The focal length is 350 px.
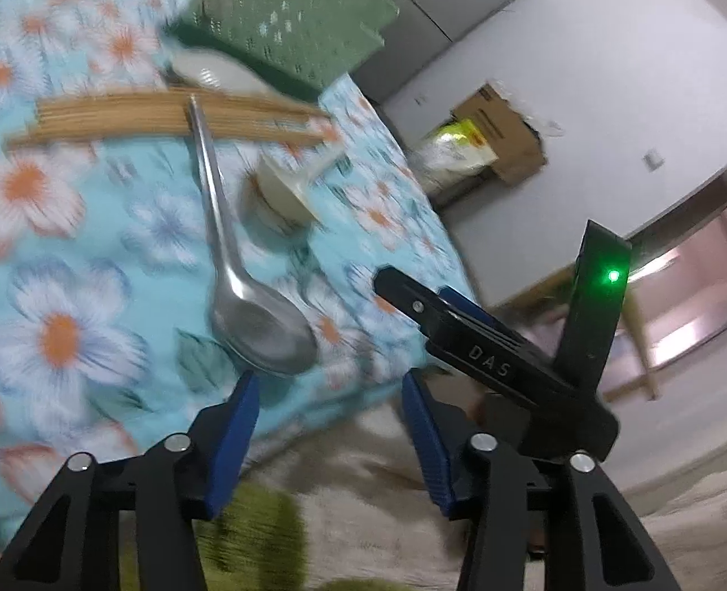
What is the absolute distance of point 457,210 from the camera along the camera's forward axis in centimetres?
203.1

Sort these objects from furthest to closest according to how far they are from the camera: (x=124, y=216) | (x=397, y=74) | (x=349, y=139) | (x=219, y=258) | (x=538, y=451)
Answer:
(x=397, y=74) → (x=349, y=139) → (x=538, y=451) → (x=219, y=258) → (x=124, y=216)

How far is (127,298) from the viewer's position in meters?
0.090

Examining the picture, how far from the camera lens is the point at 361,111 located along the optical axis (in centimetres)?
34.4

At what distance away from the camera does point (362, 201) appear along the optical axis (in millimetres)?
240

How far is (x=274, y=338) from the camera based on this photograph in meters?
0.127

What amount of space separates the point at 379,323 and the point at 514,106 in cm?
181.7

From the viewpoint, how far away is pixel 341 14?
0.666ft

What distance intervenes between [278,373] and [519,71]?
232.7cm

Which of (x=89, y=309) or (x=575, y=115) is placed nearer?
(x=89, y=309)

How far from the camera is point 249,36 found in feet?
0.661

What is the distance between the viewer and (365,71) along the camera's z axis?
1.887m

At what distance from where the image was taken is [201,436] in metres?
0.073

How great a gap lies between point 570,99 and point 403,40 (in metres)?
1.069

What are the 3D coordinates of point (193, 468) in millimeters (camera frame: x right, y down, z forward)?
(-37, 39, 63)

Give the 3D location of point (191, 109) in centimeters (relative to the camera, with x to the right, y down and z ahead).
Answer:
(-8.6, -9.6, 14.2)

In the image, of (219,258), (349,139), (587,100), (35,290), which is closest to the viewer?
(35,290)

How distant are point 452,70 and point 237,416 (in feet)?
8.216

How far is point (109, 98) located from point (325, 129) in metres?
0.176

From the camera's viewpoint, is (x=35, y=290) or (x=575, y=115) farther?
(x=575, y=115)

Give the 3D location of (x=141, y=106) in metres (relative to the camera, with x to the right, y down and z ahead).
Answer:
(-0.100, -0.088, 0.118)

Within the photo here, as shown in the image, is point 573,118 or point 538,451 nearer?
point 538,451

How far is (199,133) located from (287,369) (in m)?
0.118
